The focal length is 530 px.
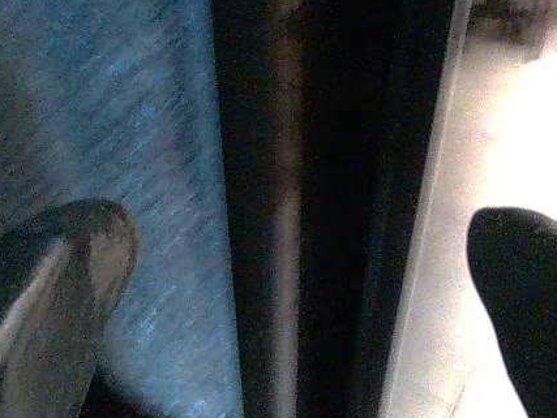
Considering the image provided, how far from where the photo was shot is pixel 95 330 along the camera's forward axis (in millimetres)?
82

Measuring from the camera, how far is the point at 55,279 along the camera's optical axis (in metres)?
0.067

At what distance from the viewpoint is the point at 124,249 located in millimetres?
94

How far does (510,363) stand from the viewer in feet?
0.280

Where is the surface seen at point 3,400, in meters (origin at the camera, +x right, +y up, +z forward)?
(-0.030, -0.021, 0.058)

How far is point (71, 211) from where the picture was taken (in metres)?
0.082

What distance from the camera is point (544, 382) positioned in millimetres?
77

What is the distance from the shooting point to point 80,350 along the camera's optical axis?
75mm

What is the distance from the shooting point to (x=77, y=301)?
0.241ft

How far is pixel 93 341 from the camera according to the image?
81mm
